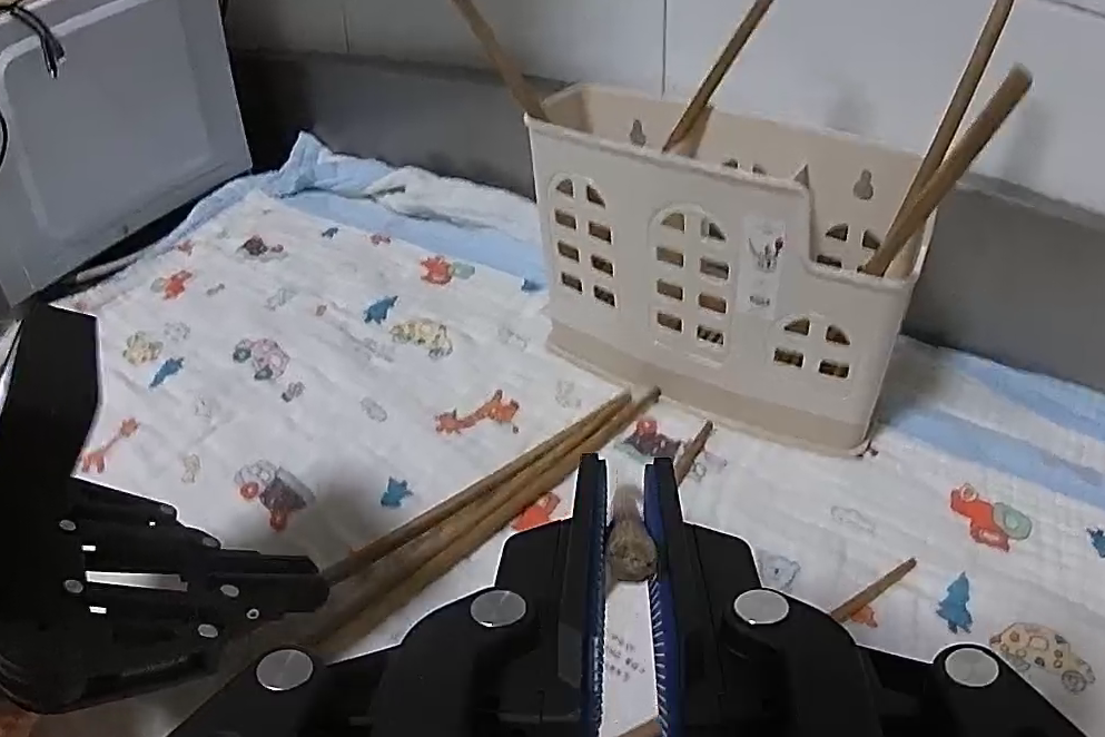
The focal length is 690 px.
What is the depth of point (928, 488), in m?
0.310
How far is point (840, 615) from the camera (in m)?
0.252
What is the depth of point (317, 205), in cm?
56.7
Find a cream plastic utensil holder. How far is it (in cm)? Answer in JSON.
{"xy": [707, 274], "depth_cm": 30.9}
